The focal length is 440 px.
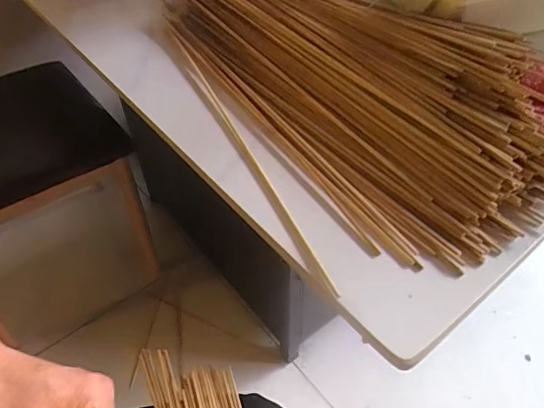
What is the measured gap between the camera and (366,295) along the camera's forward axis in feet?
3.095

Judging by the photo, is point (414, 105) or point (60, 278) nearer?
point (414, 105)

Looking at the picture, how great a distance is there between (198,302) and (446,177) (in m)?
0.866

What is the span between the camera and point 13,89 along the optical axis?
39.90 inches

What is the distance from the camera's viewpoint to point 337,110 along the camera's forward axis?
0.355m

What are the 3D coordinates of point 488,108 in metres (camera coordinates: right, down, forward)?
(0.151, -0.067, 0.304)

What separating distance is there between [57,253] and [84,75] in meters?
0.450

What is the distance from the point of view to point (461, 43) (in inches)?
13.24

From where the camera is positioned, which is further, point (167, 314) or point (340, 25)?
point (167, 314)

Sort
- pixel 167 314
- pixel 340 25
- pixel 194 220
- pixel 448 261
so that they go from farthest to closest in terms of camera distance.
pixel 194 220
pixel 167 314
pixel 340 25
pixel 448 261

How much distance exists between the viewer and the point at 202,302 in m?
1.066

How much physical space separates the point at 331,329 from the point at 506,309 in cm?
42.8

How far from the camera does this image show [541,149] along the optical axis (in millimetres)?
287

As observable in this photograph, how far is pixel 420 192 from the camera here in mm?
294

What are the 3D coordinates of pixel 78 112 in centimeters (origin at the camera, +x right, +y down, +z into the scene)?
(-44.0, -20.9, 98.2)

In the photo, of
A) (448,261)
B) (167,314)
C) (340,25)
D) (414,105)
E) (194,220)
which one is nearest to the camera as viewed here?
(448,261)

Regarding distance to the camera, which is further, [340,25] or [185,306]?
[185,306]

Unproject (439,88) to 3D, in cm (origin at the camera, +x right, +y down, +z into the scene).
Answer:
(12.4, -8.6, 32.2)

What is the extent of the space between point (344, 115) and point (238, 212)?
11.8 cm

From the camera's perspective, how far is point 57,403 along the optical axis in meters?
0.259

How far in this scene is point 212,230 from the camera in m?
1.229

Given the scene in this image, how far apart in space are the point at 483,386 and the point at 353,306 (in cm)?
30.8
